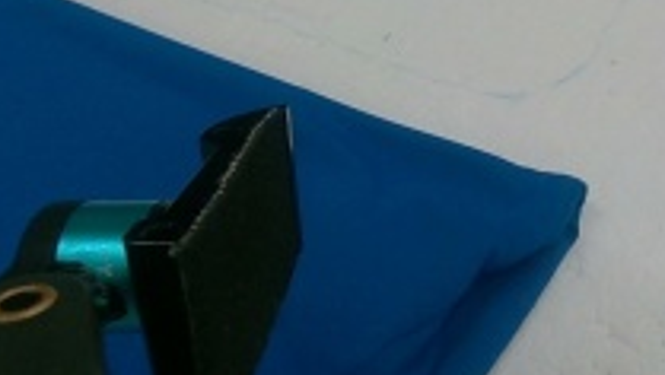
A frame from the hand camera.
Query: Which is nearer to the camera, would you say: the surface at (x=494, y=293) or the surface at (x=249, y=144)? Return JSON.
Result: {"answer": "surface at (x=249, y=144)"}
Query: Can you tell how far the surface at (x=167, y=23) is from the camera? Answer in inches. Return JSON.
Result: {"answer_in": 11.8}
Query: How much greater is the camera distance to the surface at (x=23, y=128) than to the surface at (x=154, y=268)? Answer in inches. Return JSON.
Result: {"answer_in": 7.4}
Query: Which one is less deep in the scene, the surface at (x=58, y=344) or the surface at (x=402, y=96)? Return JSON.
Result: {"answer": "surface at (x=58, y=344)"}
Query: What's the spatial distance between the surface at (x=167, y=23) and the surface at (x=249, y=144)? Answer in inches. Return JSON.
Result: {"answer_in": 8.7}
